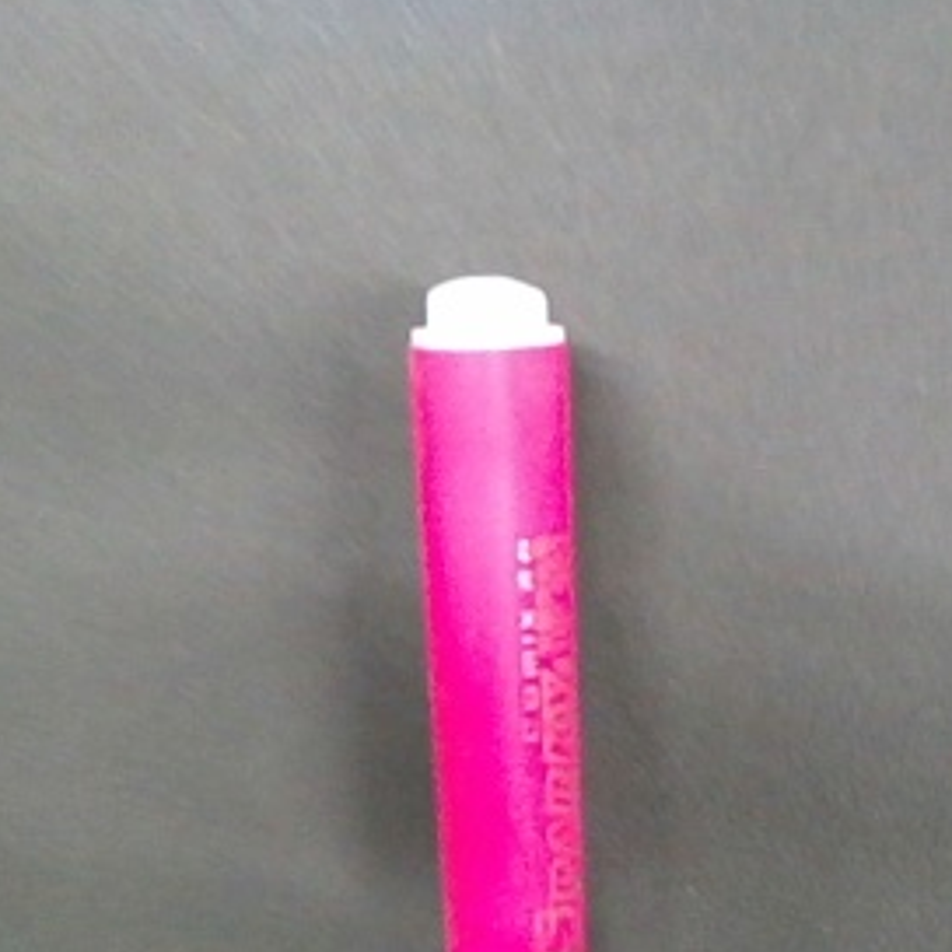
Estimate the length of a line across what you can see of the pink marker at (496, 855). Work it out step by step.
Real size: about 1.4 cm
Edges: (442, 857), (582, 852)
Size in pixels = sqrt((582 - 442)^2 + (857 - 852)^2) = 140 px
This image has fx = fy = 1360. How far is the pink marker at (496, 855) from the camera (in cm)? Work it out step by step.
Depth = focal length * real size / size in pixels = 1360 * 1.4 / 140 = 13.6 cm
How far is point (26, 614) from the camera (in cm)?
16.4
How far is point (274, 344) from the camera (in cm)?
15.7
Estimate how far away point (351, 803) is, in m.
0.17
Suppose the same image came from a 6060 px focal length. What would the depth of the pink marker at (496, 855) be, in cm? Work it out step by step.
Depth = focal length * real size / size in pixels = 6060 * 1.4 / 140 = 60.6 cm
